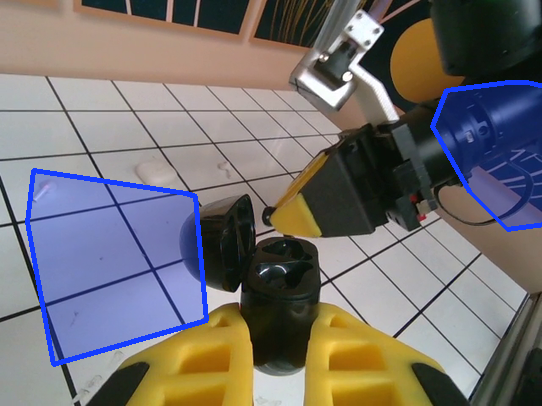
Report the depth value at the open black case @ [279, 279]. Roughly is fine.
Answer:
Seen from the camera, the open black case @ [279, 279] lies at a depth of 93 millimetres.
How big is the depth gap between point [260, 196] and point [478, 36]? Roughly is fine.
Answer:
The extra depth of point [260, 196] over point [478, 36] is 321 millimetres.
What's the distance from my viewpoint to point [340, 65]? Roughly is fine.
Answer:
The distance from the camera to point [340, 65] comes out to 209 millimetres.
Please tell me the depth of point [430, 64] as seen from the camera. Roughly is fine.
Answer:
Point [430, 64] appears at a camera distance of 723 millimetres.
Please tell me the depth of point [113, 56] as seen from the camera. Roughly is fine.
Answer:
The distance between the lens and point [113, 56] is 581 millimetres.
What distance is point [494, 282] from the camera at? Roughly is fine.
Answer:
The scene depth at point [494, 282] is 594 millimetres.
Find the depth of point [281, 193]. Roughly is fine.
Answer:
Point [281, 193] lies at roughly 541 millimetres from the camera.
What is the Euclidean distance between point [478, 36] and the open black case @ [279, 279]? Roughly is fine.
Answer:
Point [478, 36] and the open black case @ [279, 279] sit about 197 millimetres from each other.
